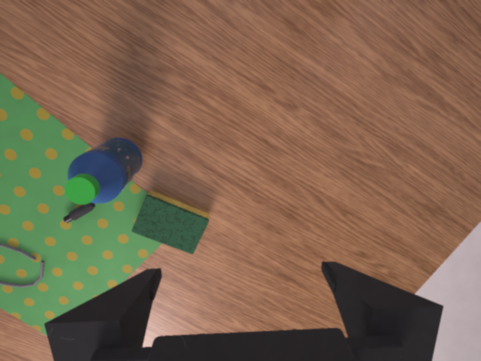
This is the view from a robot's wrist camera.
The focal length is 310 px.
The displacement from the fingertips to the bottle in the end-effector frame is 14.5 centimetres to the left, 1.1 centimetres up and 17.5 centimetres forward.
Only counting the approach direction, the sponge is forward of the fingertip plane by 26.4 centimetres.
The range from the camera to the plug is 45.0 centimetres.
Relative to where the gripper currently aims, pixel (16, 134) lies 30.1 centimetres to the left and 3.6 centimetres up.
To line the gripper up with the sponge, it needs to move 9.4 centimetres to the left.
